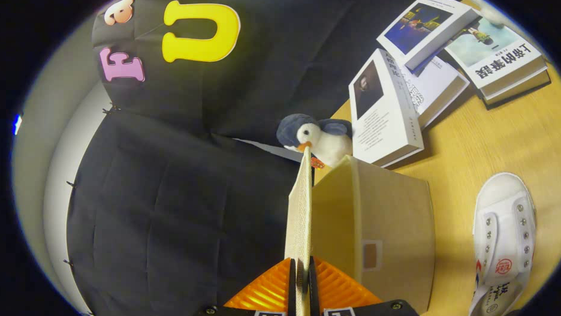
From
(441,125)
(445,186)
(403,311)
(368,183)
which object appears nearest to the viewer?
(403,311)

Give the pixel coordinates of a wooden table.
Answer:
[509, 135]

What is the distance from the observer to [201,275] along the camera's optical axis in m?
0.738

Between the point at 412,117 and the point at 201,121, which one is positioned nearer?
the point at 412,117

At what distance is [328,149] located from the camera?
0.460 metres

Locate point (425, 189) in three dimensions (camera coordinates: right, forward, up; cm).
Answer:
(22.8, 24.7, -5.2)

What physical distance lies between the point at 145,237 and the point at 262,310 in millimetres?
1026

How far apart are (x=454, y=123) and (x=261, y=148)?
38.72 inches

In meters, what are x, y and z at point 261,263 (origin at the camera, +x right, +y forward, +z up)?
(-0.110, 0.839, -0.591)

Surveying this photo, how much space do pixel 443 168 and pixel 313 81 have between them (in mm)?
563

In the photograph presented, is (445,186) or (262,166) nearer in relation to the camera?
(445,186)

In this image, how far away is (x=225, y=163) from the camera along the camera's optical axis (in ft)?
3.366

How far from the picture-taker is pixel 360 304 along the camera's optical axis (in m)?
0.063

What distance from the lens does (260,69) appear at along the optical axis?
2.161 ft

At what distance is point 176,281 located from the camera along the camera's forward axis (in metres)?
0.682

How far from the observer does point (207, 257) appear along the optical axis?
2.602 feet

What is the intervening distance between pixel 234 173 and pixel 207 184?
0.520 feet

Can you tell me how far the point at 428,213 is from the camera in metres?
0.227

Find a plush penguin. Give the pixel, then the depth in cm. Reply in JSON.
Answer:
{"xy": [317, 135], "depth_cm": 43.5}
